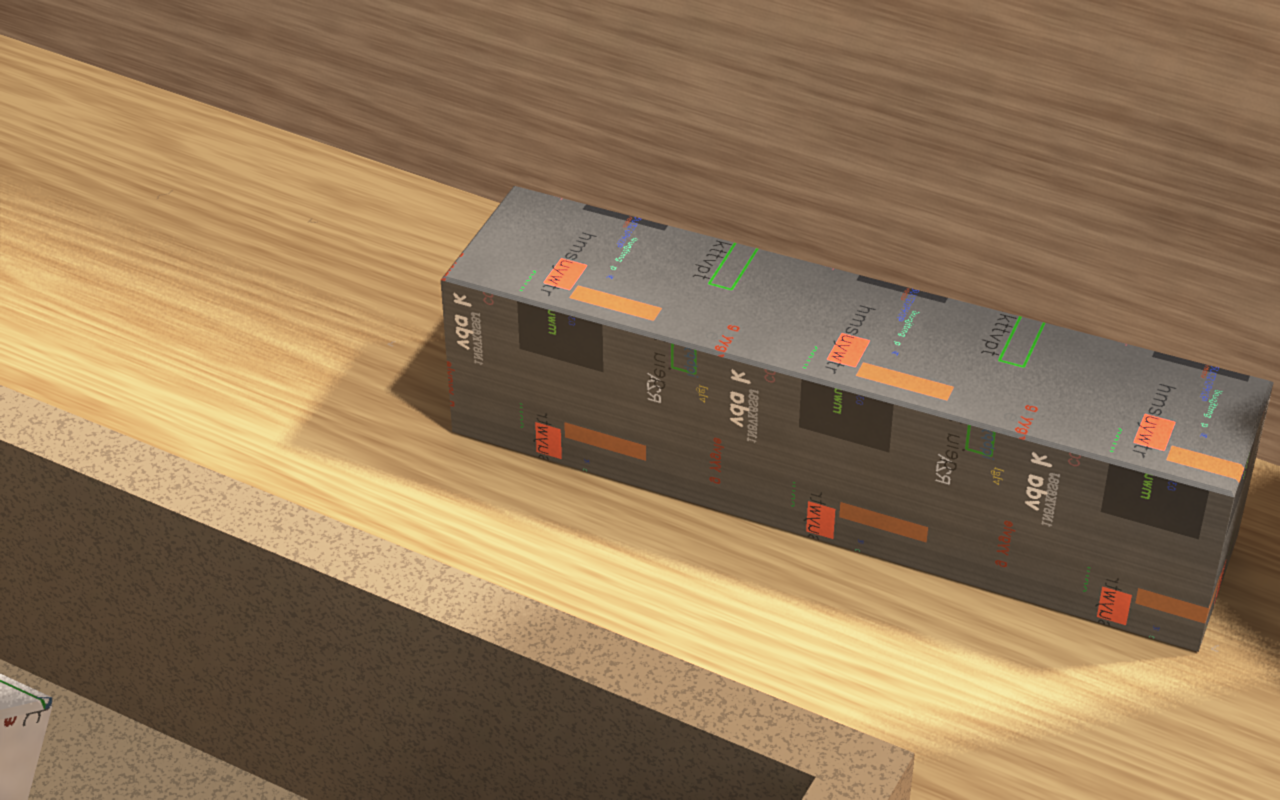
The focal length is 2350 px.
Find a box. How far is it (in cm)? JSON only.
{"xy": [856, 411], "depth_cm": 50.5}
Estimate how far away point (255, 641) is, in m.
0.451
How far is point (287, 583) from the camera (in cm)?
43.3
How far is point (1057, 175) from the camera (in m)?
0.661
